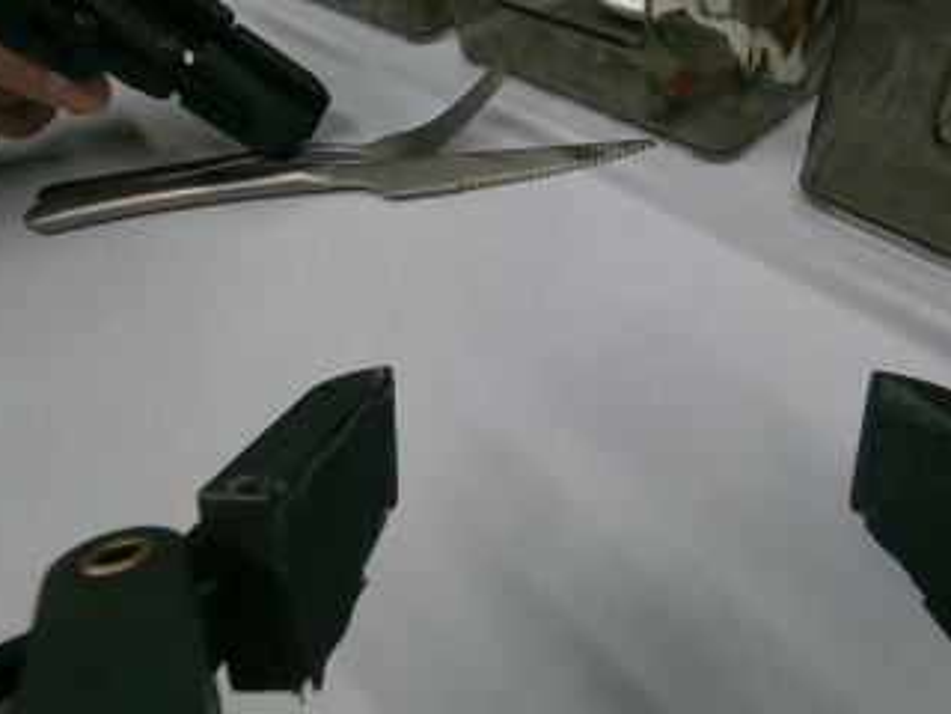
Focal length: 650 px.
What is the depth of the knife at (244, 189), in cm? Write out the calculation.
Real size: about 22.7 cm
Endpoints: (27, 211), (633, 152)
Apparent size = sqrt((633 - 27)^2 + (211 - 152)^2) = 609 px
Depth = focal length * real size / apparent size = 650 * 22.7 / 609 = 24.2 cm
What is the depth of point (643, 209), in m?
0.210
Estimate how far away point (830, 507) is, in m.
0.137
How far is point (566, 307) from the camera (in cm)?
18.4
